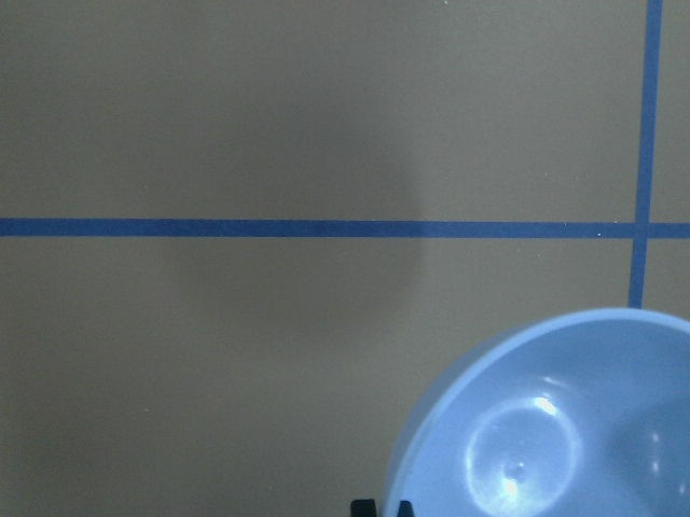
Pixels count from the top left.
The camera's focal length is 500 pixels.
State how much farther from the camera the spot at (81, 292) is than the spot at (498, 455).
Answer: 8.6 cm
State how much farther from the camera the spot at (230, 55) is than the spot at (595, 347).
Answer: 8.9 cm
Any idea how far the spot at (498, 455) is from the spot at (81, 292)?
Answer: 23.0 cm
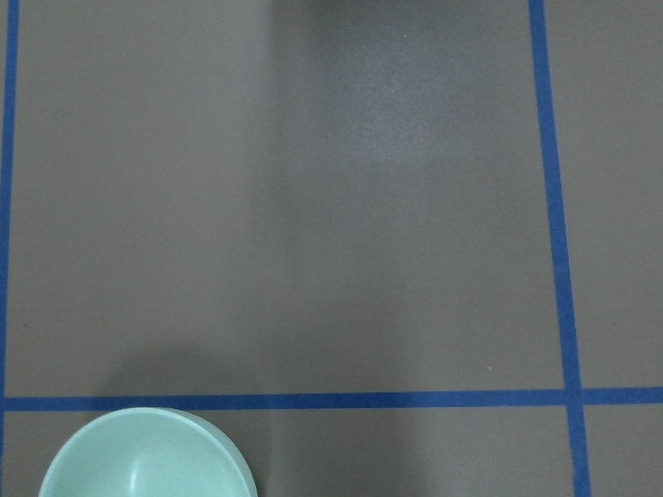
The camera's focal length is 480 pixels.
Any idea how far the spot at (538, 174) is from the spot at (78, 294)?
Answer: 33.7 cm
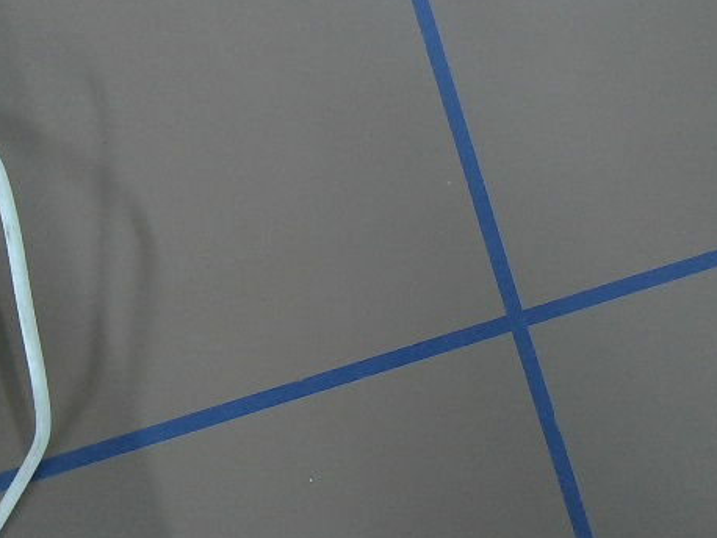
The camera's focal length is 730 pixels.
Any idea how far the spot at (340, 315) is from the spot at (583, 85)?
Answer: 20.5 cm
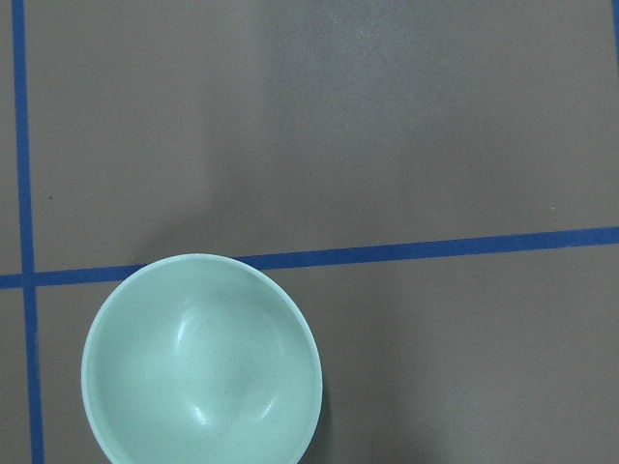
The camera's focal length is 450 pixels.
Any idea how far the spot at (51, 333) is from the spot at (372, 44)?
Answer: 29.6 cm
